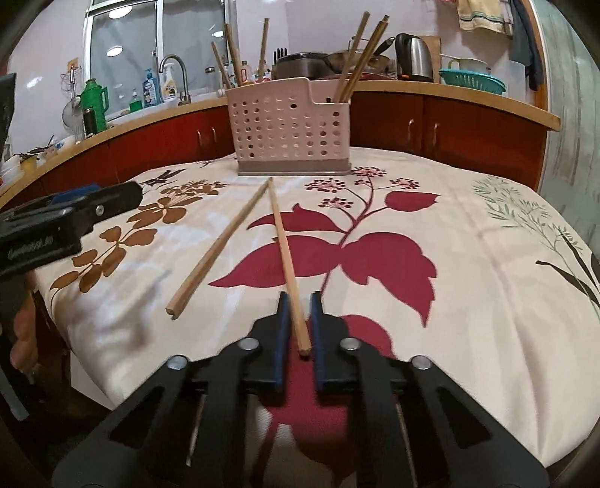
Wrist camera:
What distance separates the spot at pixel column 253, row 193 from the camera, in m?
It's roughly 0.289 m from the lens.
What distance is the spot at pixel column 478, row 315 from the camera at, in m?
I'd estimate 0.106 m.
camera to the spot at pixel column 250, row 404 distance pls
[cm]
It's roughly 8.3 cm from the lens.
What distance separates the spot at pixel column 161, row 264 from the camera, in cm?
Close to 17.6 cm.
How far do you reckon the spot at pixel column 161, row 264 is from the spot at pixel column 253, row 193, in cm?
Roughly 15.2 cm in a straight line.
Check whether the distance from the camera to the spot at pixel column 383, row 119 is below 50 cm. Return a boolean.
false
